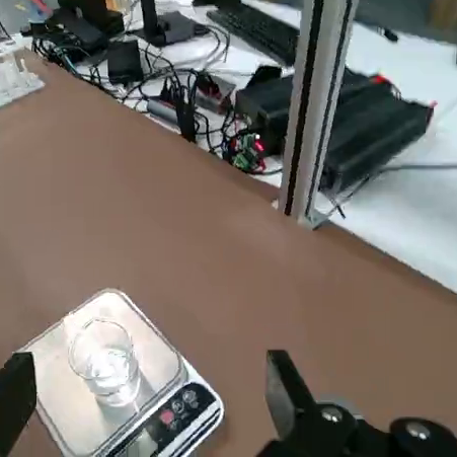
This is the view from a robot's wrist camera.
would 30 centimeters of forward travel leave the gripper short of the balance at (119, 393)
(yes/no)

No

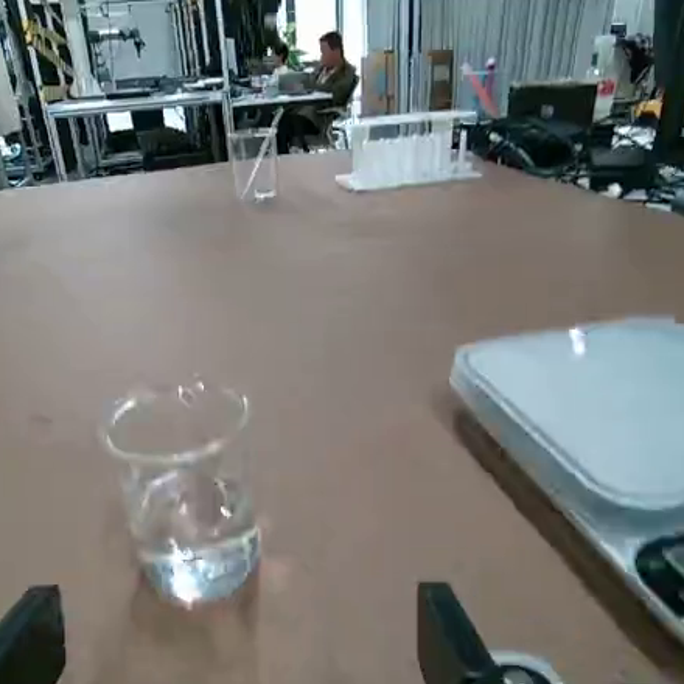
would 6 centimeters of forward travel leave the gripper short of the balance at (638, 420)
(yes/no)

Yes

